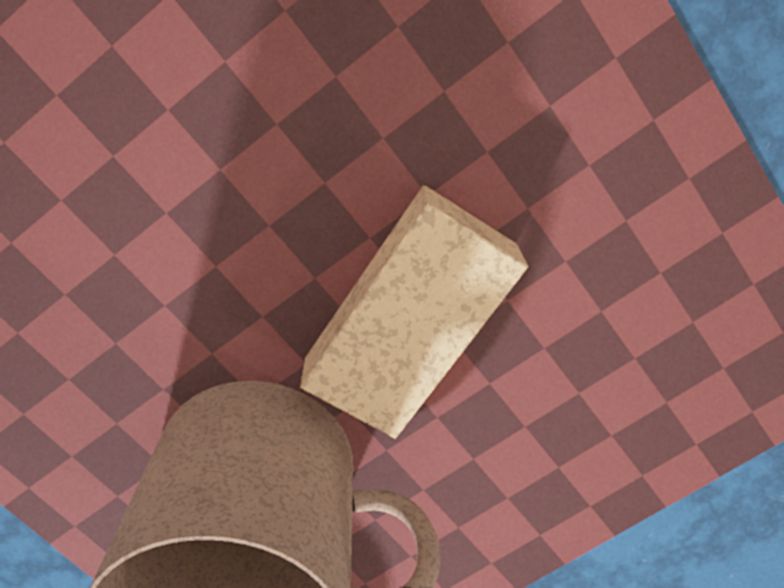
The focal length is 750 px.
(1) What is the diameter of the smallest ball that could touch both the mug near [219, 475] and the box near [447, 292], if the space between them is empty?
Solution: 17 mm.
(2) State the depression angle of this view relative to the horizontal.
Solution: 66°.
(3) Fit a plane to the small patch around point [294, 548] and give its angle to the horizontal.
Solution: 90°.
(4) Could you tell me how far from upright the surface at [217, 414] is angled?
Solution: 1°.
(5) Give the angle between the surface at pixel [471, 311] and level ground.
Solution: 0°.
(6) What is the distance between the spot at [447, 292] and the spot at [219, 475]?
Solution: 116 mm.
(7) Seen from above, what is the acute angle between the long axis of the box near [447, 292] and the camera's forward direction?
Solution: 36°.
